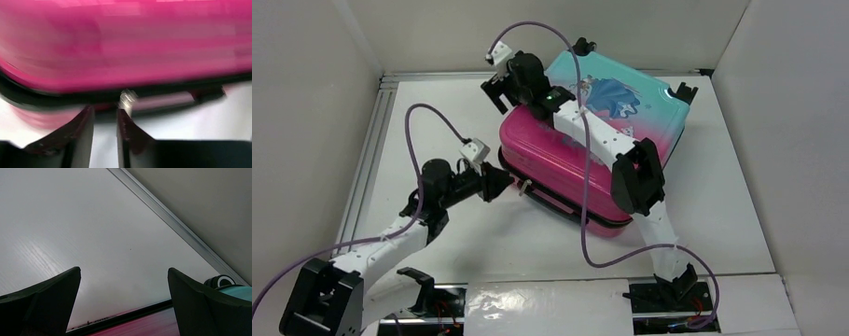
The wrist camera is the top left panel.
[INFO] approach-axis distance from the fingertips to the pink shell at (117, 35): 3 cm
